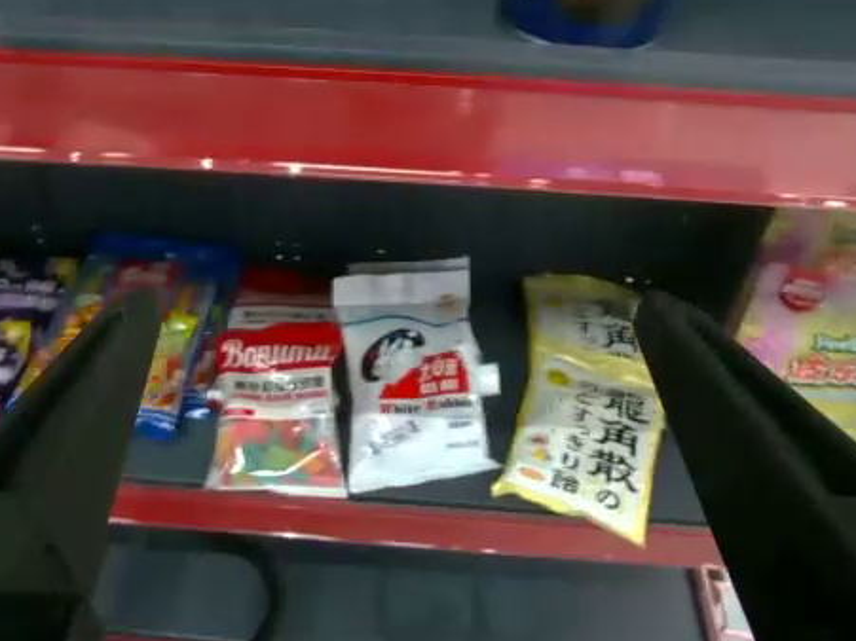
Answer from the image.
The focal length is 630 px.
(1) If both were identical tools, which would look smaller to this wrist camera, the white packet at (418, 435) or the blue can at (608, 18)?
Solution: the white packet
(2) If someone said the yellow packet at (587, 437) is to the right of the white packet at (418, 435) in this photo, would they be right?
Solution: yes
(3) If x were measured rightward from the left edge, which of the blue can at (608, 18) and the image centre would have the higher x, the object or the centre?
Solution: the object
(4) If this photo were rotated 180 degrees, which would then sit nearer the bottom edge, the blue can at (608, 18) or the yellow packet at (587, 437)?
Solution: the blue can
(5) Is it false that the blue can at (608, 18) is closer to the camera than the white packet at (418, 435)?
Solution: no
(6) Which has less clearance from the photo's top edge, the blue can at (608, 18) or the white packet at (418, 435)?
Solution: the blue can
